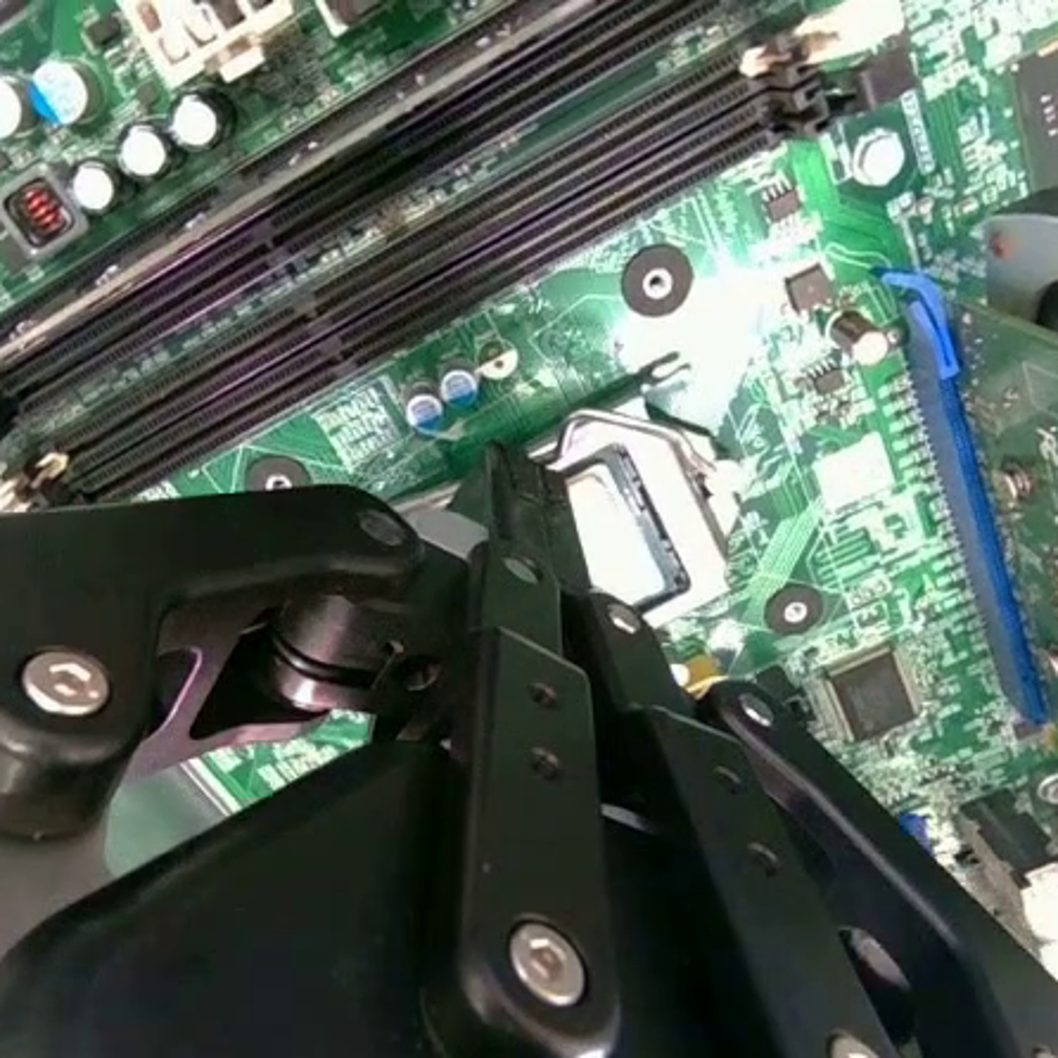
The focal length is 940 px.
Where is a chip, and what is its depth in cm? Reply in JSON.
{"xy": [874, 700], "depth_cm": 20.0}
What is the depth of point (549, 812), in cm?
7.8
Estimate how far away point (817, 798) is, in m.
0.108
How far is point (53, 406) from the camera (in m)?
0.158
